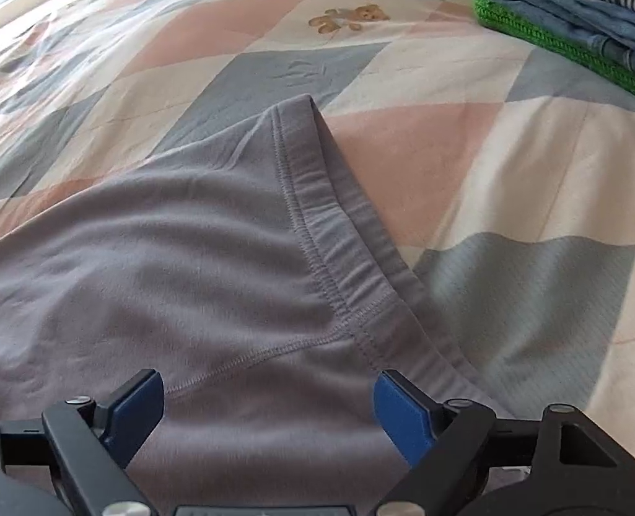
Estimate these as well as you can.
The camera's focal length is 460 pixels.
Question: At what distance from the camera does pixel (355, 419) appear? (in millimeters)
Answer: ~170 mm

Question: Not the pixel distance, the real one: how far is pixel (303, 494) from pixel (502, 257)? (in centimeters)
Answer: ~14.8 cm

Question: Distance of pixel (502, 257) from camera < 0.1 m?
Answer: Nope

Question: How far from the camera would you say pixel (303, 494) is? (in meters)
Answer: ~0.151 m

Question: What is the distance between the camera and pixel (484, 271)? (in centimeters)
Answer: ~21.9 cm

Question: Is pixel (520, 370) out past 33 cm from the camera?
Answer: Nope

